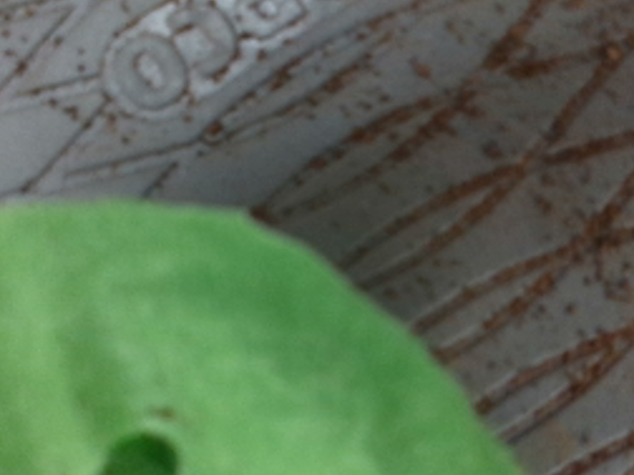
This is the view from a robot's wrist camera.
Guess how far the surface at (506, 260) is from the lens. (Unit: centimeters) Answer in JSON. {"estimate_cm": 7.8}
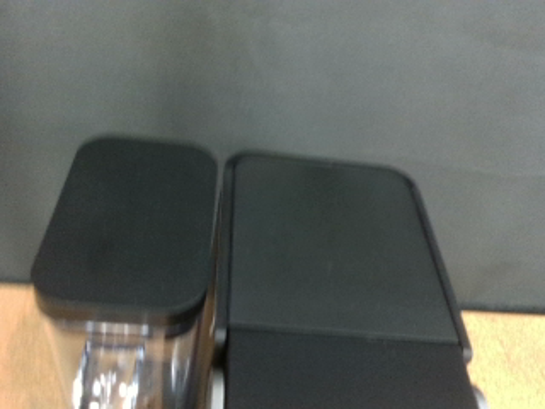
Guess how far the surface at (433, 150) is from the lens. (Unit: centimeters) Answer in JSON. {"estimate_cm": 51.7}
